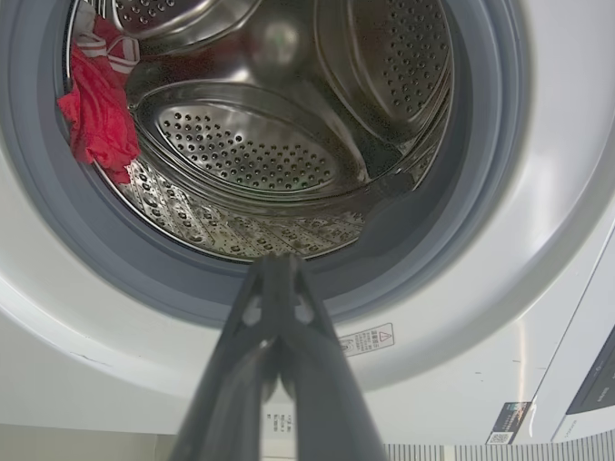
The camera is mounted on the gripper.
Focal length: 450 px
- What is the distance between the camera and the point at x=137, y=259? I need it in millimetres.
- 367mm
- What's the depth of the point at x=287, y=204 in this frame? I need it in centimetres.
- 76.7cm
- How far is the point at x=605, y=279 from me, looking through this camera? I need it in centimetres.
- 34.0cm
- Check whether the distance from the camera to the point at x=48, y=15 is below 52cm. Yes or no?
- Yes
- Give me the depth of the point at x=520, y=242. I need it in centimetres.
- 33.7cm
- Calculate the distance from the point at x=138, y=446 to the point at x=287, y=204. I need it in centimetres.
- 103.5cm
